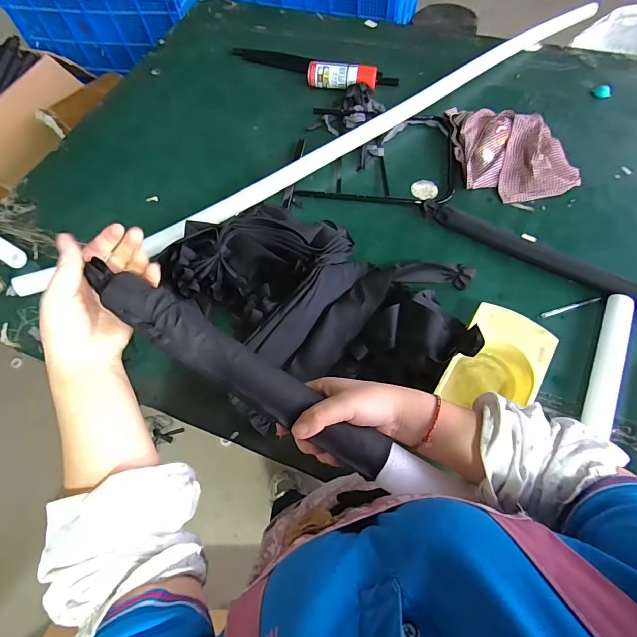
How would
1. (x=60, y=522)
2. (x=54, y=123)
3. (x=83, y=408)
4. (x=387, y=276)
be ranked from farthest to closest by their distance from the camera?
(x=54, y=123) > (x=387, y=276) > (x=83, y=408) > (x=60, y=522)

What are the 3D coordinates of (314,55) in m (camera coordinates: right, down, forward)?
(-0.013, -0.931, 1.314)

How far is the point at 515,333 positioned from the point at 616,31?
1380mm

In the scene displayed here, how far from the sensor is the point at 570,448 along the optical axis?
33.3 centimetres

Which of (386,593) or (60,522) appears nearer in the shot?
(386,593)

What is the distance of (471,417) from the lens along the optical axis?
361mm

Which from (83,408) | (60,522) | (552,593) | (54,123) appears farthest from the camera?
(54,123)

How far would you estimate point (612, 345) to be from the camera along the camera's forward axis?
0.739 metres

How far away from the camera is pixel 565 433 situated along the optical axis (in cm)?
34.8

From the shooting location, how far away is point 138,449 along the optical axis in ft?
1.124

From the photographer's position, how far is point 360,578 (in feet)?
0.768

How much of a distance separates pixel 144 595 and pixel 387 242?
0.804m

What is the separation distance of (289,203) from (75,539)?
0.831m

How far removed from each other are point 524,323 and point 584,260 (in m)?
0.374

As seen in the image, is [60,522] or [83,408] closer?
[60,522]

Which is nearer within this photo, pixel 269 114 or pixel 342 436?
pixel 342 436

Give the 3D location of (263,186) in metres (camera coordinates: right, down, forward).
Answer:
(-0.141, -0.342, 0.960)

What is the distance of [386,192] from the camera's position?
962mm

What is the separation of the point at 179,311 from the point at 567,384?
74.1cm

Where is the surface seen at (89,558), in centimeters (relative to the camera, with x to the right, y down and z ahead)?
(-17.3, 18.2, 28.1)

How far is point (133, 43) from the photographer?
2.053m

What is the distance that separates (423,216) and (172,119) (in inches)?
33.11

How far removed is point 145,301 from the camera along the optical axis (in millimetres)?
340
